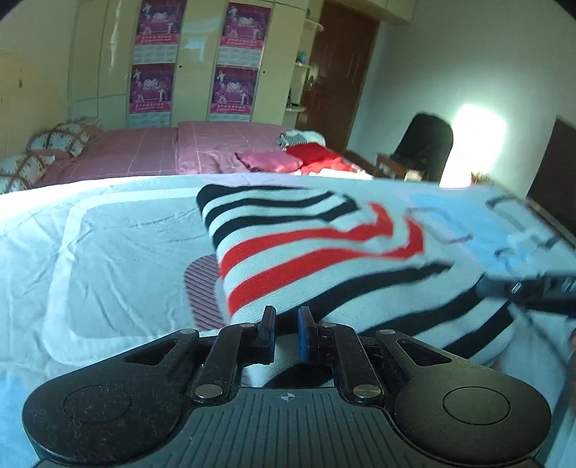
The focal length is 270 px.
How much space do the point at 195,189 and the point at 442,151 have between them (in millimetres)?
2675

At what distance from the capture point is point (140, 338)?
0.573 ft

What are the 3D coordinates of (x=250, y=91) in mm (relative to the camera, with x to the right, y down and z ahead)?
(-356, -1504, 2274)

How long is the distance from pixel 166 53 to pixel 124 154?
1.284 meters

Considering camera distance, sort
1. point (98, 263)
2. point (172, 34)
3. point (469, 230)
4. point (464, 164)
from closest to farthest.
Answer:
1. point (98, 263)
2. point (469, 230)
3. point (172, 34)
4. point (464, 164)

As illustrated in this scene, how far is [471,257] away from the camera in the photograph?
38.3cm

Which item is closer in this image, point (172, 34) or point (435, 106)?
point (172, 34)

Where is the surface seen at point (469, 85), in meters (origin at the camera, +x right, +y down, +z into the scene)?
(1.781, -1.578, 1.817)

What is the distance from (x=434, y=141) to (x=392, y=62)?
1271 millimetres

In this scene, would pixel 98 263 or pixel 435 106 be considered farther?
pixel 435 106

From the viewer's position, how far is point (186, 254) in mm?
264

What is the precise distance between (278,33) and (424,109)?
5.688ft

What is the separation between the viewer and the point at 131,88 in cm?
177.7

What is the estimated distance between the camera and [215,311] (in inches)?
8.49

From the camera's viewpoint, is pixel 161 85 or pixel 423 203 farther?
pixel 161 85

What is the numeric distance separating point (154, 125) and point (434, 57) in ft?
9.779

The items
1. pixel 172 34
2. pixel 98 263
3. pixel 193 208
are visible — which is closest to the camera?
pixel 98 263

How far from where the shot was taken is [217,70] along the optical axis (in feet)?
6.624

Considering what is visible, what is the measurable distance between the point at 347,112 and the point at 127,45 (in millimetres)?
2825

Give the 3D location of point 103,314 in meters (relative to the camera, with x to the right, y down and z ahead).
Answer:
(-0.152, 0.056, 0.181)

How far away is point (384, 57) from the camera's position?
8.665 feet

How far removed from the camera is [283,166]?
3.948ft

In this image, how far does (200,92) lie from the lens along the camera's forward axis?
6.871 feet
